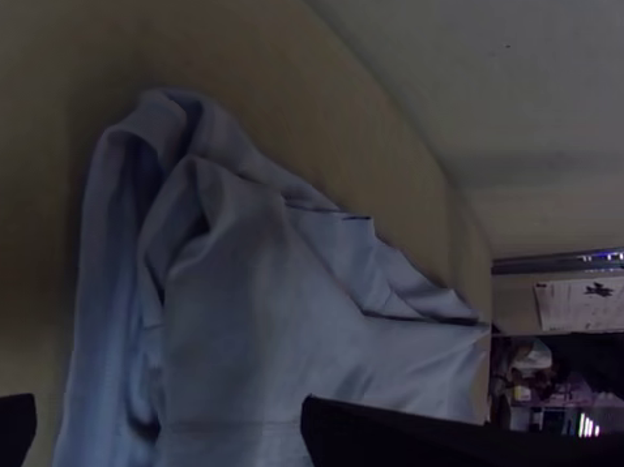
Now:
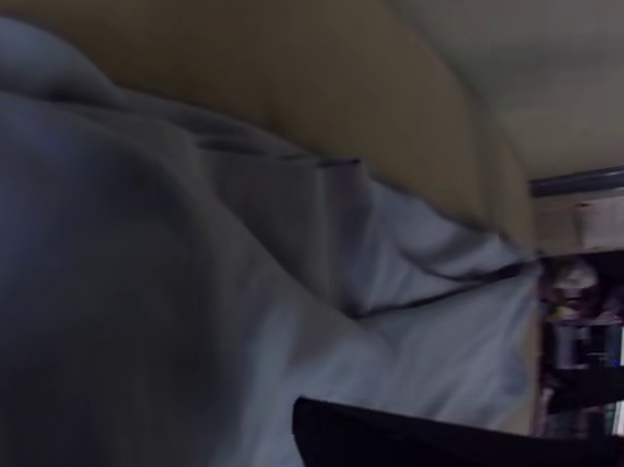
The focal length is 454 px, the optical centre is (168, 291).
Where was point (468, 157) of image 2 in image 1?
[440, 232]
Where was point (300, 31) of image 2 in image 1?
[339, 136]
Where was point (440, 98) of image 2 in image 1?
[423, 186]
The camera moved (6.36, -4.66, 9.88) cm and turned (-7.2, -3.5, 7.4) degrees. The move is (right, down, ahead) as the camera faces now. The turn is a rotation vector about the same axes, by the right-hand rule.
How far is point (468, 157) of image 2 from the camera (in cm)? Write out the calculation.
Match in image 1: (440, 232)
Lens distortion: too large to triangulate
Depth ≈ 32.9 cm
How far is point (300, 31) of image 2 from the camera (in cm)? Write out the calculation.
Match in image 1: (339, 136)
Lens distortion: too large to triangulate
Depth ≈ 17.4 cm
